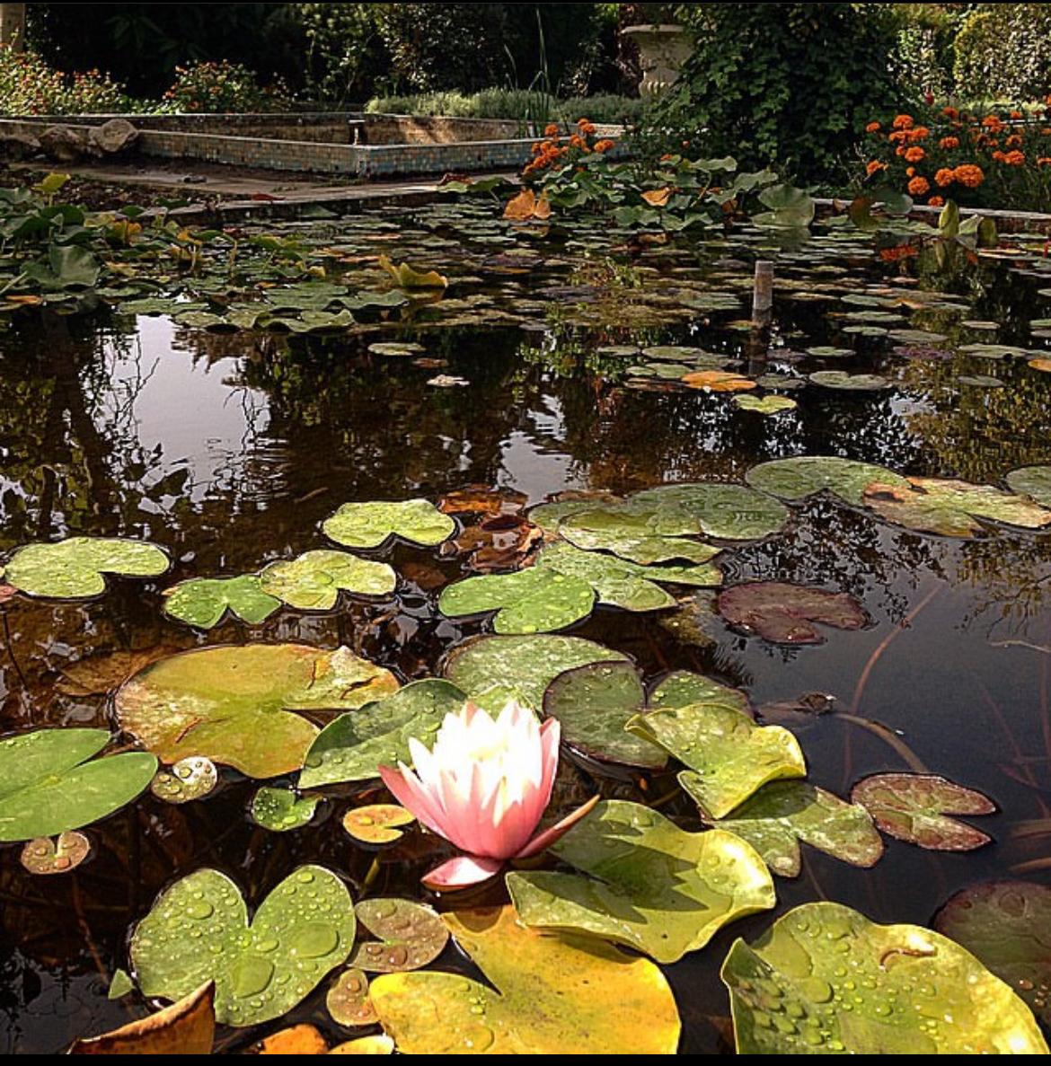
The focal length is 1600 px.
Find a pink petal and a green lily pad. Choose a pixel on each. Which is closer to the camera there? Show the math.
Pink petal: pixel (557, 831), depth ≈ 90.0 cm
Green lily pad: pixel (245, 701), depth ≈ 110.7 cm
Compare the depths: 90.0 < 110.7
Closer to the camera: pink petal
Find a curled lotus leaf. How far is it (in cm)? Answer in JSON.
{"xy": [874, 986], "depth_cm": 86.2}
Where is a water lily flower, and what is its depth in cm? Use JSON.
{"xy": [484, 790], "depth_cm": 89.4}
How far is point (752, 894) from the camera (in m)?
0.916
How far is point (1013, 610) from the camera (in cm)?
129.1
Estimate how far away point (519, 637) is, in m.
1.206
